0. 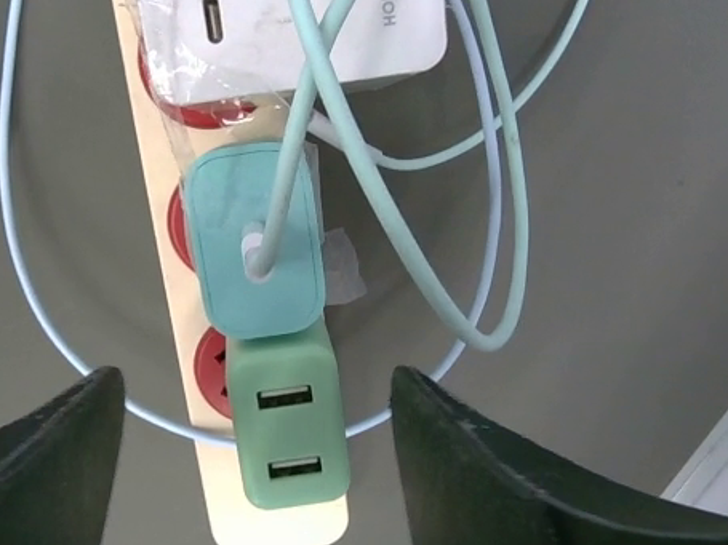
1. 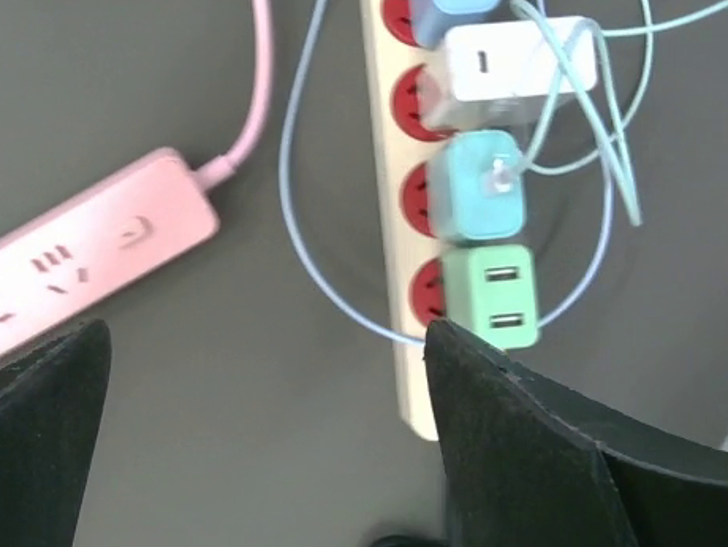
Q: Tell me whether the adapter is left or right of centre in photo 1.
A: Right
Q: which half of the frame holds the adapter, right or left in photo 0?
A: Left
